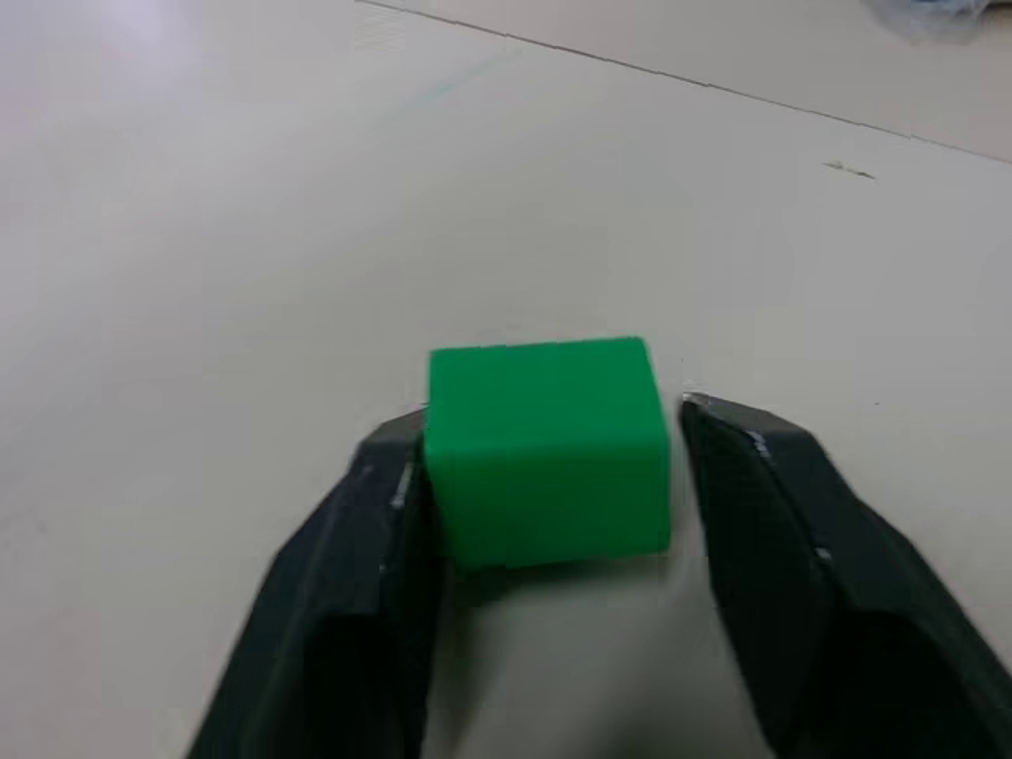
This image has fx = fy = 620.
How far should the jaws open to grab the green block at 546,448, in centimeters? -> 3.0
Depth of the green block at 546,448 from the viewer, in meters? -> 0.074
